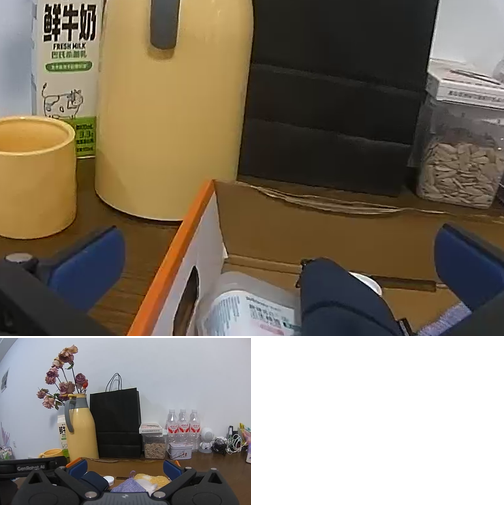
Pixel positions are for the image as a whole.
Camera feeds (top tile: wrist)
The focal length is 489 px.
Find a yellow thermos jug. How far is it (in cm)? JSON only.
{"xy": [176, 63], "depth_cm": 38.6}
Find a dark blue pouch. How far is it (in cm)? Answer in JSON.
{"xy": [345, 315], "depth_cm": 22.7}
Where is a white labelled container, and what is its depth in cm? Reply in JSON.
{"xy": [247, 328], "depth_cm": 22.5}
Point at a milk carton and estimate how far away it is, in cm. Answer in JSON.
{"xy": [66, 50], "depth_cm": 47.9}
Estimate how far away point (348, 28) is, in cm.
52.1
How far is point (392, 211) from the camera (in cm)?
35.7
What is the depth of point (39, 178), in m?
0.348
